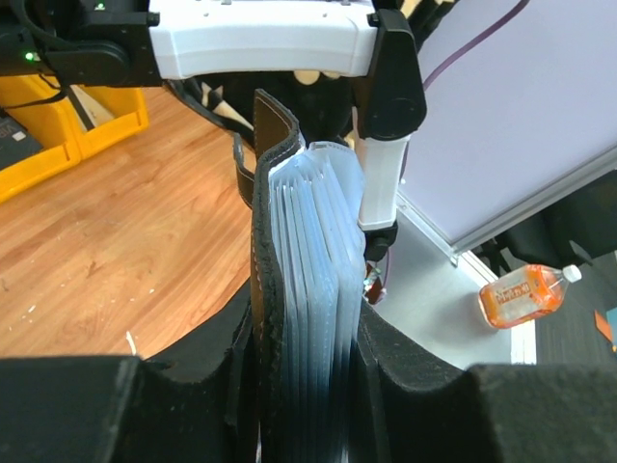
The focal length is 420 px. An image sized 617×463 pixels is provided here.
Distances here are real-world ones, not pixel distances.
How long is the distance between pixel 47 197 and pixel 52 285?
0.373 feet

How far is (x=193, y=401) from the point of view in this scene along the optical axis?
0.152 ft

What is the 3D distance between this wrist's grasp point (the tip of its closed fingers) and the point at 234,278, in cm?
45.3

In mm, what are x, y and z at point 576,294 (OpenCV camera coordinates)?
(2336, 552, 3594)

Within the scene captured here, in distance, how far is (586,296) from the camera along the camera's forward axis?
12.197 ft

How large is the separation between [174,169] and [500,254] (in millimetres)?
2372

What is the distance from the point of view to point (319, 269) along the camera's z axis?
0.087 meters

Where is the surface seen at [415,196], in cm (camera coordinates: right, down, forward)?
(24.8, -8.1, 96.3)

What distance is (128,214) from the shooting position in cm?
54.2

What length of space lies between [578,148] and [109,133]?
0.797 metres

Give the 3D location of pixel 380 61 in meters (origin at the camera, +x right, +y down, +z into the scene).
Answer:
(0.059, -0.139, 0.341)

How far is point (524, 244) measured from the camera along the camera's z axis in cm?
229.9

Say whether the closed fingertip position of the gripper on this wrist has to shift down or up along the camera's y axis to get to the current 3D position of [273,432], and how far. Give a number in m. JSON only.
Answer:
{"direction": "down", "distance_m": 0.024}

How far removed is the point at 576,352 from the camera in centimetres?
302.7

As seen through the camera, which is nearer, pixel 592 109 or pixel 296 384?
pixel 296 384

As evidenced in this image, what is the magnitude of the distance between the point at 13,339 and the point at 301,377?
0.433m

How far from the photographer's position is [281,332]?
84 millimetres

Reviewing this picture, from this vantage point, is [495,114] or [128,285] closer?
[128,285]

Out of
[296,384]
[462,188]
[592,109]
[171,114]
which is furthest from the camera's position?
[462,188]

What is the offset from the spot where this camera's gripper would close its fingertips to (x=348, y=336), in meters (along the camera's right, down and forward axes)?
(0.009, 0.003, -0.059)

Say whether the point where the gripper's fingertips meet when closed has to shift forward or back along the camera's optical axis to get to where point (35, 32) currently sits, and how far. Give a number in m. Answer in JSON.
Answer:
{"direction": "forward", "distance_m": 0.142}

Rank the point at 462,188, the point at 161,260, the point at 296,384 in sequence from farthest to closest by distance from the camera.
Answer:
the point at 462,188, the point at 161,260, the point at 296,384

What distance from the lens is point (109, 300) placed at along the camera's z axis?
0.473 meters

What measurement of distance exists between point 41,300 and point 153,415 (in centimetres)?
47.6

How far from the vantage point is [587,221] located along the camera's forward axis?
2.351 m

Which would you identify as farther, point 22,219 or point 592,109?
point 592,109

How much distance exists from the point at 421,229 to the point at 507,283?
214 millimetres
